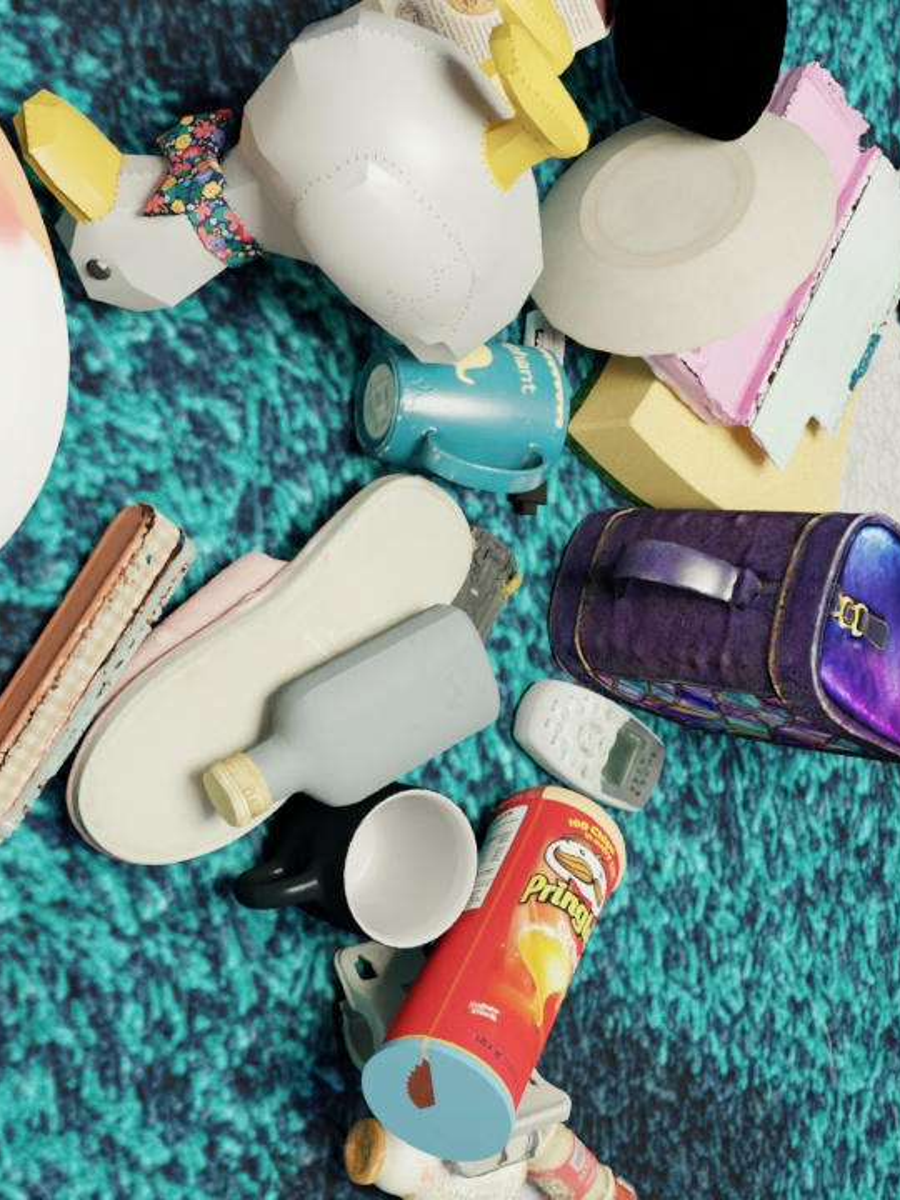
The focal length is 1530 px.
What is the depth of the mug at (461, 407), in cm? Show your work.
Opposite edges: (352, 417), (569, 417)
True size across the view ≈ 12.3 cm
Size in pixels = 569 - 352 = 217 px
Distance = focal length * true size / size in pixels = 1530 * 12.3 / 217 = 86.7 cm
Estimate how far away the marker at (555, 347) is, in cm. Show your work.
Opposite edges: (542, 314), (529, 514)
True size across the view ≈ 12.4 cm
Size in pixels = sqrt((542 - 529)^2 + (514 - 314)^2) = 200 px
Distance = focal length * true size / size in pixels = 1530 * 12.4 / 200 = 94.9 cm
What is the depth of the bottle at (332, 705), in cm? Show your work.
Opposite edges: (210, 801), (486, 651)
True size across the view ≈ 16.5 cm
Size in pixels = sqrt((486 - 210)^2 + (801 - 651)^2) = 314 px
Distance = focal length * true size / size in pixels = 1530 * 16.5 / 314 = 80.4 cm
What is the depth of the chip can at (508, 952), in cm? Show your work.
Opposite edges: (584, 796), (408, 1144)
True size across the view ≈ 21.7 cm
Size in pixels = sqrt((584 - 408)^2 + (1144 - 796)^2) = 390 px
Distance = focal length * true size / size in pixels = 1530 * 21.7 / 390 = 85.1 cm
